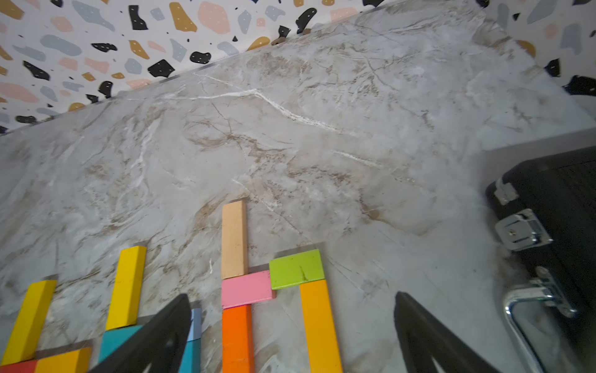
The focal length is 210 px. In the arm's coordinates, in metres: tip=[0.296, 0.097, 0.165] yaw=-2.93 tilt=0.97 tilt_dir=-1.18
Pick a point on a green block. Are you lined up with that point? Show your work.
Green block: pixel (295, 269)
Where the gripper would land if lowered straight down: (327, 305)
Error right in the image: about -0.034 m
Error up in the image: about 0.032 m
Image right, in the arm's axes = (cos(yaw), sin(yaw)) = (cos(-2.93), sin(-2.93)) = (-0.978, -0.210)
Image up, in the arm's axes = (-sin(yaw), cos(yaw)) = (0.210, -0.978)
Move = error right * image right + error up * image up = -0.034 * (-0.978, -0.210) + 0.032 * (0.210, -0.978) = (0.040, -0.024) m
Target = tip + move = (0.296, 0.097) + (0.040, -0.024) = (0.336, 0.073) m
Distance to move = sqrt(0.040^2 + (-0.024)^2) = 0.047 m
Lined up (within 0.02 m)? 0.047 >= 0.02, so no
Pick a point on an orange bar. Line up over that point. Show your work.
Orange bar: pixel (237, 319)
Where the gripper would land if lowered straight down: (327, 305)
Error right in the image: about -0.098 m
Error up in the image: about -0.014 m
Image right, in the arm's axes = (cos(yaw), sin(yaw)) = (cos(-2.93), sin(-2.93)) = (-0.978, -0.210)
Image up, in the arm's axes = (-sin(yaw), cos(yaw)) = (0.210, -0.978)
Move = error right * image right + error up * image up = -0.098 * (-0.978, -0.210) + (-0.014) * (0.210, -0.978) = (0.093, 0.034) m
Target = tip + move = (0.296, 0.097) + (0.093, 0.034) = (0.389, 0.131) m
Distance to move = sqrt(0.093^2 + 0.034^2) = 0.099 m
Lined up to begin with (within 0.02 m)? 0.099 >= 0.02, so no
